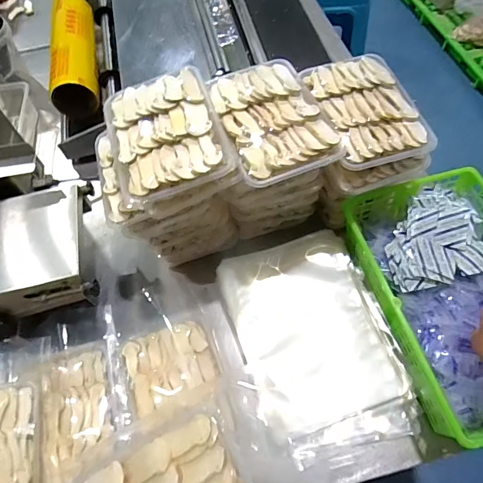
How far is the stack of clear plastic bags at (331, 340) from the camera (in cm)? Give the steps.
Opposite edges: (287, 243), (358, 481)
Actual size: about 36.0 cm
Size in the image = sqrt((358 - 287)^2 + (481 - 243)^2) = 248 px
Focal length: about 380 px
Depth = focal length * actual size / size in the image = 380 * 36.0 / 248 = 55.2 cm
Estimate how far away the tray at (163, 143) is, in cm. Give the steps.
Opposite edges: (115, 166), (223, 128)
Actual size: about 14.3 cm
Size in the image = sqrt((223 - 115)^2 + (166 - 128)^2) = 114 px
Depth = focal length * actual size / size in the image = 380 * 14.3 / 114 = 47.7 cm
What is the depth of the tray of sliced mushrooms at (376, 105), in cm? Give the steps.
Opposite edges: (342, 60), (391, 163)
Actual size: about 15.7 cm
Size in the image = sqrt((391 - 342)^2 + (163 - 60)^2) = 114 px
Depth = focal length * actual size / size in the image = 380 * 15.7 / 114 = 52.3 cm
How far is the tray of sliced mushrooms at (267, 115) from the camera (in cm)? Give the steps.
Opposite edges: (251, 66), (302, 172)
Actual size: about 15.2 cm
Size in the image = sqrt((302 - 251)^2 + (172 - 66)^2) = 118 px
Depth = focal length * actual size / size in the image = 380 * 15.2 / 118 = 48.9 cm
